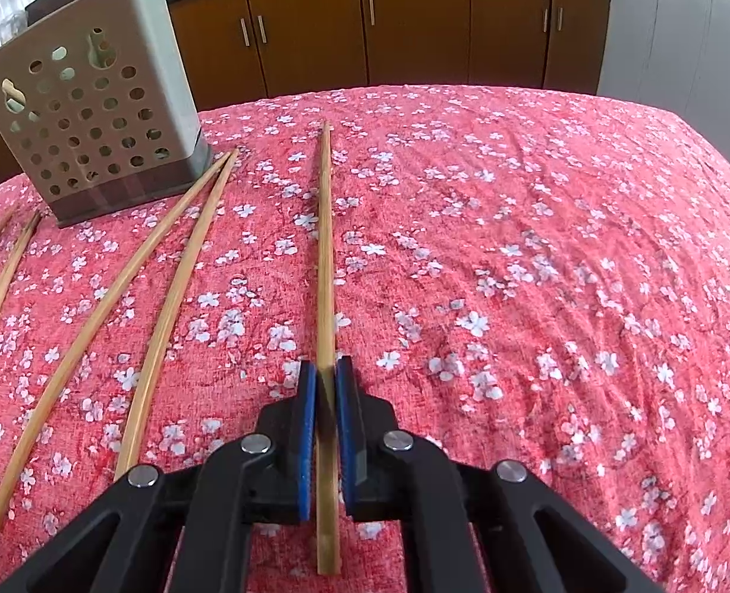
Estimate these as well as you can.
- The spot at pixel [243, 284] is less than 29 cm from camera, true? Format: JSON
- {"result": true}
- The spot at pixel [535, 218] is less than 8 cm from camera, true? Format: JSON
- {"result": false}
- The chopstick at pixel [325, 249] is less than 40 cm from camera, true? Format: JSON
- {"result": true}
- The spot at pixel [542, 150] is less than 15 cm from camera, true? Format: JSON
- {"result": false}
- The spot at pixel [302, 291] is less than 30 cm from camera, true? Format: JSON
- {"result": true}
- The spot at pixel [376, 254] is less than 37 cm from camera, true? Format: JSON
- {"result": true}
